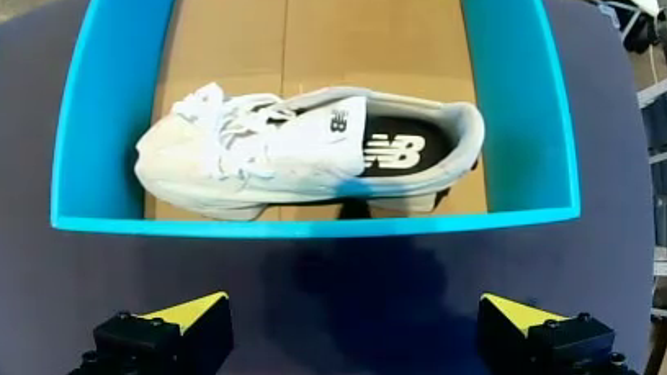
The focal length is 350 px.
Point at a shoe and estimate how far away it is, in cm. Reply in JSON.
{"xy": [223, 158], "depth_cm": 23.4}
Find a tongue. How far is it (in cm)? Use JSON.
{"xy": [321, 136], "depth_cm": 21.7}
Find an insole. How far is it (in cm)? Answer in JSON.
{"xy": [401, 148], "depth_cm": 28.8}
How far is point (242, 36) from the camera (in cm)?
34.0
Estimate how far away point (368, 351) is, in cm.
31.0
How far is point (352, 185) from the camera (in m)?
0.234
